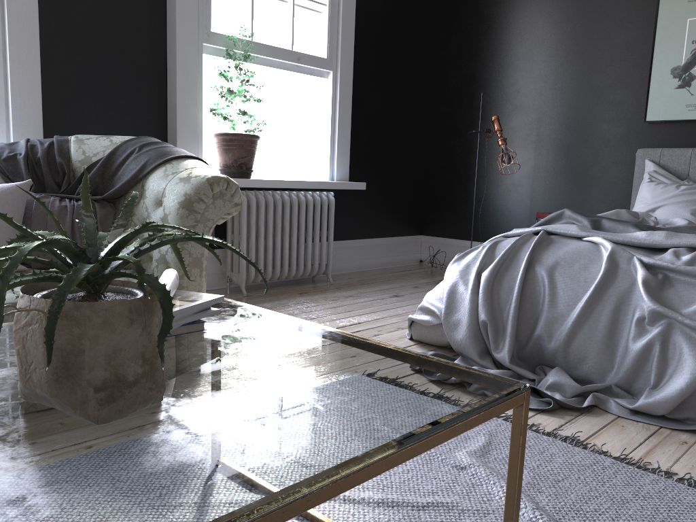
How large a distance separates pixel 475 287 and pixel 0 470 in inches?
103

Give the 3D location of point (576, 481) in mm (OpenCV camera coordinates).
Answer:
(745, 679, 1963)

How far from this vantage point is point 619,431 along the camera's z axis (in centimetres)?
239

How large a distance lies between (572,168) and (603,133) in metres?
0.41

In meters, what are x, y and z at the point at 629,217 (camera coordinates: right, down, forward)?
(1.82, -0.36, 3.90)

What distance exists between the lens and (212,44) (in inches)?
180

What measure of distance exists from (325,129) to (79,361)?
4936mm

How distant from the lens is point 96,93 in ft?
13.4

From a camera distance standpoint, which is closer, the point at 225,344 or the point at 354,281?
the point at 225,344

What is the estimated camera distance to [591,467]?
2066mm

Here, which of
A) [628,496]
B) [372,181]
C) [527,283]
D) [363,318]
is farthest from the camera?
[372,181]

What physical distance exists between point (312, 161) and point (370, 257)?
118cm

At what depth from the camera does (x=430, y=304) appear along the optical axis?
337cm

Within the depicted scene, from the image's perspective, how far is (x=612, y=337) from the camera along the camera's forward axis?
2753 mm

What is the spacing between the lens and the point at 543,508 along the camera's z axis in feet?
5.88

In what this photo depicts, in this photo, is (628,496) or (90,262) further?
(628,496)

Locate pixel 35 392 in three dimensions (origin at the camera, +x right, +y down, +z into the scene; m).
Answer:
(-0.49, 0.19, 0.94)

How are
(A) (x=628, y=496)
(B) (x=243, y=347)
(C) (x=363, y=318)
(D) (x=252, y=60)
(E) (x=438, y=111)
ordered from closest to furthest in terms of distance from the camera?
(B) (x=243, y=347), (A) (x=628, y=496), (C) (x=363, y=318), (D) (x=252, y=60), (E) (x=438, y=111)

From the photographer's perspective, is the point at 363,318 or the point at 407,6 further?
the point at 407,6

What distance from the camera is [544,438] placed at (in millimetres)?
2290

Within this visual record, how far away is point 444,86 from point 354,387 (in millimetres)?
5985

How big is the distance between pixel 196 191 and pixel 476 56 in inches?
173

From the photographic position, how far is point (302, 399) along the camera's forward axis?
106 cm
